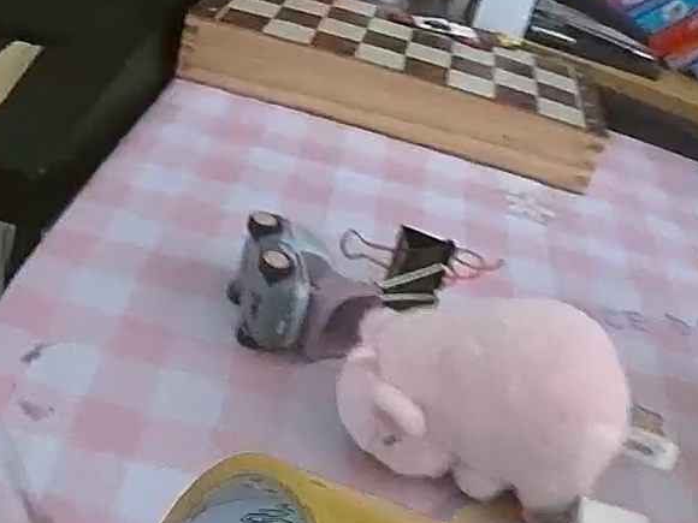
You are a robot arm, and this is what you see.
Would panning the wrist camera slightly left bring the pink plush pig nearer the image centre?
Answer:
no
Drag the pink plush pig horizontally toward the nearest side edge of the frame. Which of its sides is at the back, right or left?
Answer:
left
